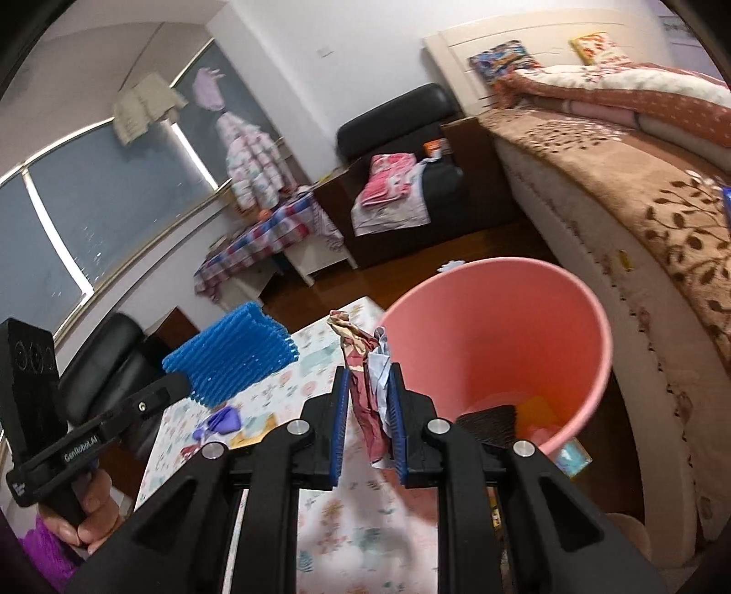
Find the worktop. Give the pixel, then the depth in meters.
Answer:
(315, 365), 0.358 meters

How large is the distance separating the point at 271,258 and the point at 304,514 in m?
2.287

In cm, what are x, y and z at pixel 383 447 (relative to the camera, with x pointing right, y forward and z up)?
(0.7, 10.5, -6.0)

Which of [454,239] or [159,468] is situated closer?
[159,468]

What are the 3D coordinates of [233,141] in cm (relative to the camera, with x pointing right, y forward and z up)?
(-89.0, 150.0, 106.3)

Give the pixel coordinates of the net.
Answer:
[228,352]

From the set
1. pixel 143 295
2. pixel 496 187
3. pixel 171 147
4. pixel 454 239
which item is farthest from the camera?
pixel 171 147

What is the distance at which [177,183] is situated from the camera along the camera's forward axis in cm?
191.6

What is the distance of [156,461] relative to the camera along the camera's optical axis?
358 millimetres

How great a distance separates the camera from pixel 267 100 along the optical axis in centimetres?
156.1

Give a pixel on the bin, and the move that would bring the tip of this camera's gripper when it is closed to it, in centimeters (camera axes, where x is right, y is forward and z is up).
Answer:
[570,329], offset (18.9, 8.2, 1.0)

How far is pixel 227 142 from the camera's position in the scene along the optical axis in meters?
1.494

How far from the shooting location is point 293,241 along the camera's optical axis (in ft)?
5.234

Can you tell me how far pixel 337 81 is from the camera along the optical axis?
1504 millimetres

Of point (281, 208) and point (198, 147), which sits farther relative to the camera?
point (198, 147)

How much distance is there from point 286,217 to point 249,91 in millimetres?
1275

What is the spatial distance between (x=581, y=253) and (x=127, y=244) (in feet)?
8.046

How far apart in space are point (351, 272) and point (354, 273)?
46mm

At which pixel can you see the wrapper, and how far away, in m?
[361,365], 0.123 m

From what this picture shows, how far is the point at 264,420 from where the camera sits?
0.327 meters

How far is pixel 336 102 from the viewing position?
1613 millimetres
